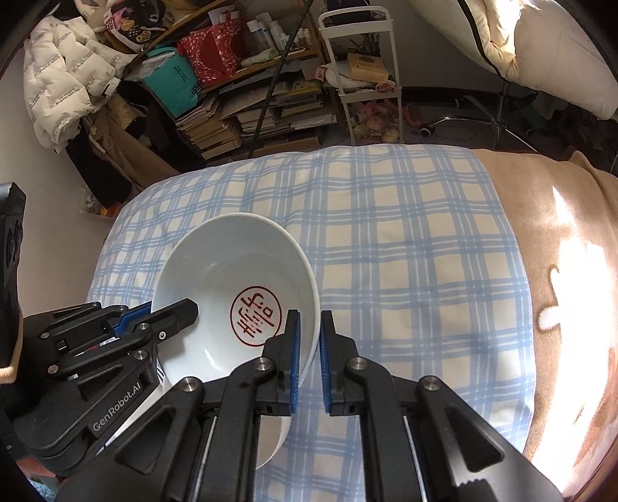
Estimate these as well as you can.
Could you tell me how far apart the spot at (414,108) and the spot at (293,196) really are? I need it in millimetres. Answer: 985 millimeters
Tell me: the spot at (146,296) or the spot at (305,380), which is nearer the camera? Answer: the spot at (305,380)
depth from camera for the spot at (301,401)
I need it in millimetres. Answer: 201 millimeters
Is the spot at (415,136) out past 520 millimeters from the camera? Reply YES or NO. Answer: YES
